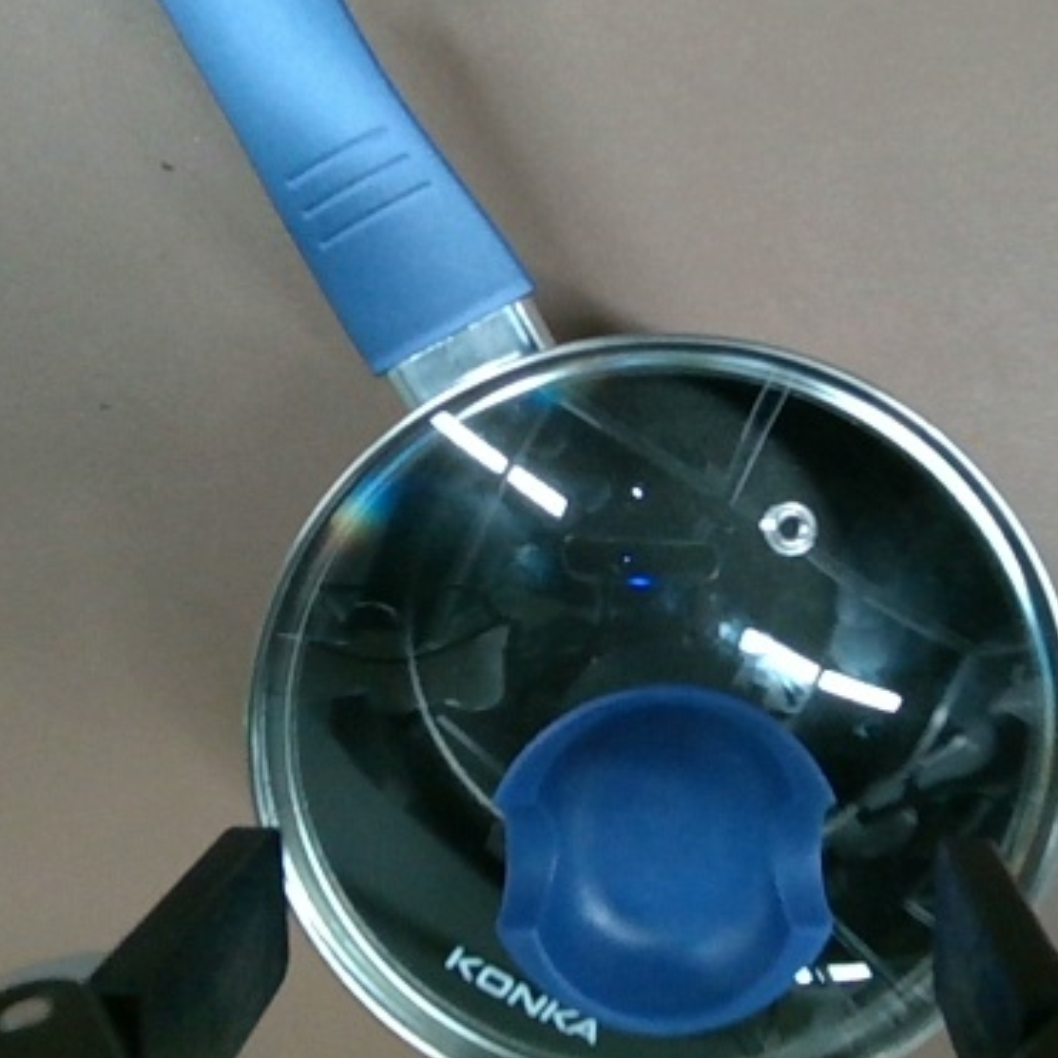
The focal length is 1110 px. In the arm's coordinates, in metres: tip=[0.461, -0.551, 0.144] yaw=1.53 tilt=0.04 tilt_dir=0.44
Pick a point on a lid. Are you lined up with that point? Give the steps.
Lid: at (625, 514)
Where the gripper would land: (618, 831)
Gap right in the picture ~ 0.001 m
Gap up in the picture ~ 0.048 m
Picture right, in the arm's axes = (cos(yaw), sin(yaw)) = (cos(1.53), sin(1.53)) = (0.041, 0.999)
Picture up, in the arm's axes = (-sin(yaw), cos(yaw)) = (-0.999, 0.041)
Move = gap right * picture right + gap up * picture up = 0.001 * (0.041, 0.999) + 0.048 * (-0.999, 0.041) = (-0.048, 0.003) m
Target = tip + move = (0.461, -0.551) + (-0.048, 0.003) = (0.413, -0.548) m
Length of the move = sqrt((-0.048)**2 + 0.003**2) = 0.048 m
Lined up (within 0.02 m)? 0.048 >= 0.02, so no
